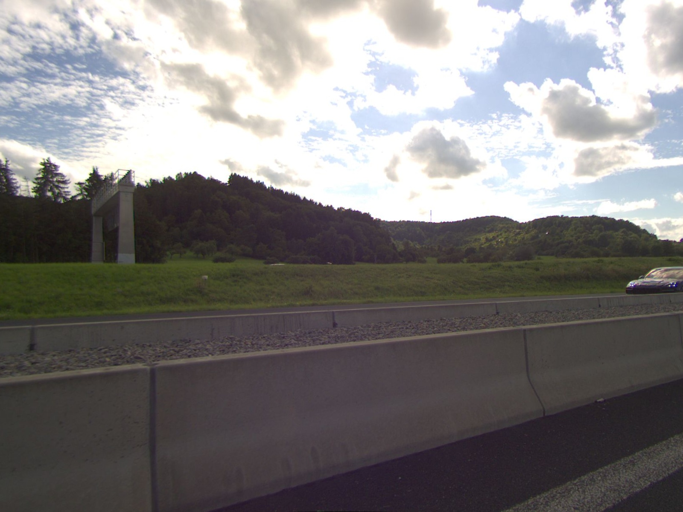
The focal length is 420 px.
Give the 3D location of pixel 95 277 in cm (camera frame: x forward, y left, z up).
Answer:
(2137, 1247, -105)

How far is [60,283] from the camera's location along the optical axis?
65.3ft

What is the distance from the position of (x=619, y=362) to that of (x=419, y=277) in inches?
1010

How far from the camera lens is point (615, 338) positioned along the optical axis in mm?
5222

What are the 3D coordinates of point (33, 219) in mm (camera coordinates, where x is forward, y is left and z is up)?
(68951, 50416, 5775)

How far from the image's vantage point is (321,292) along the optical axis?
953 inches

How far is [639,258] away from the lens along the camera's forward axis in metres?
57.1

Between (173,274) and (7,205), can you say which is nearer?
(173,274)

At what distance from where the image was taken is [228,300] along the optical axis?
68.5 ft

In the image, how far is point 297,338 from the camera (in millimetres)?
4655

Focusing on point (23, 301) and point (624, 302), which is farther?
point (23, 301)

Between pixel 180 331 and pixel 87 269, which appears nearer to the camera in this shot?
pixel 180 331

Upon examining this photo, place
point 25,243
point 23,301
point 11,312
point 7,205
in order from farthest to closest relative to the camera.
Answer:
1. point 25,243
2. point 7,205
3. point 23,301
4. point 11,312

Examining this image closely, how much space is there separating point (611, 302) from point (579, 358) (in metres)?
6.26

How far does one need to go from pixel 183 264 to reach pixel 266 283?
6.17m

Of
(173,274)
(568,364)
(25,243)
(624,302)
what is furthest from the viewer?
(25,243)

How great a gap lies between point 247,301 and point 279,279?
5189 millimetres

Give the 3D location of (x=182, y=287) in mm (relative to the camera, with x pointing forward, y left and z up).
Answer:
(21387, 8091, -1527)

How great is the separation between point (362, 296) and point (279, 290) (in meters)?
4.66

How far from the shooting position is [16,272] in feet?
67.7

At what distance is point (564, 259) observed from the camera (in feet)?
164

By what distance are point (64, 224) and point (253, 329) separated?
84.5 m

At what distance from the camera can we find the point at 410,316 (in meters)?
6.82
